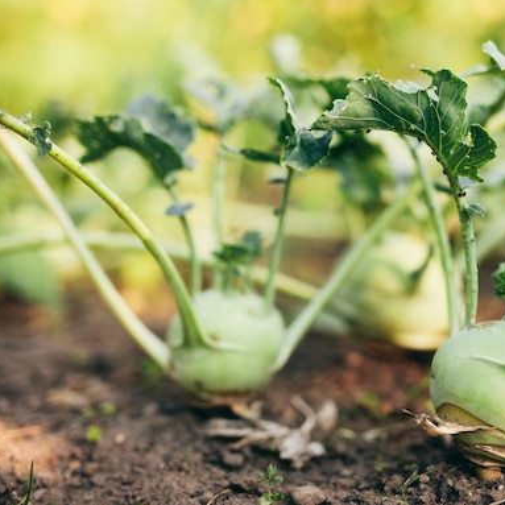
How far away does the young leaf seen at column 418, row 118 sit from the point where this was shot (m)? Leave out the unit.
0.588

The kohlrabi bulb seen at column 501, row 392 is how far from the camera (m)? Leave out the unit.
0.565

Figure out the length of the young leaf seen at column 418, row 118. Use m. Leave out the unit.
0.090

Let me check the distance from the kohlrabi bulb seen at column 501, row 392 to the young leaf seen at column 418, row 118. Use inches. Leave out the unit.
6.1

